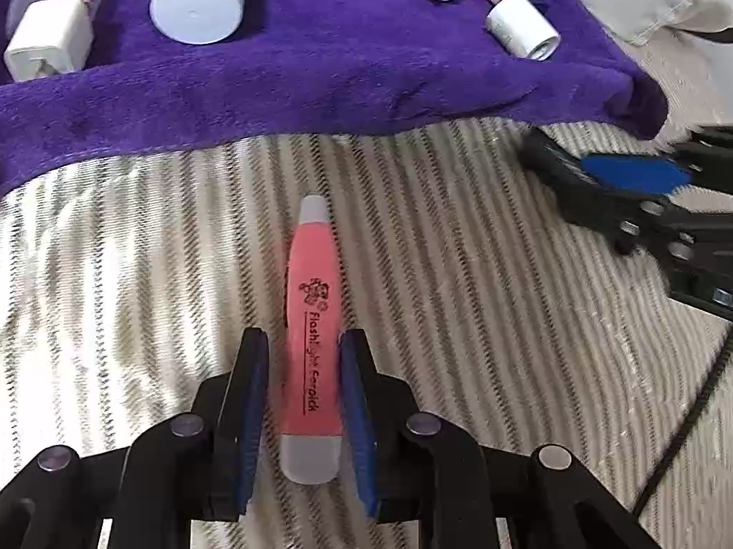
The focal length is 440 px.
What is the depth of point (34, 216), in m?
0.13
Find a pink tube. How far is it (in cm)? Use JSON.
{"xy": [310, 415], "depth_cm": 11.1}
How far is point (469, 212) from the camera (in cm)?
16.1
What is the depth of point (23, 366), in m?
0.11
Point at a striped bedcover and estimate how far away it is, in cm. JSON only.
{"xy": [78, 313], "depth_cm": 12.1}
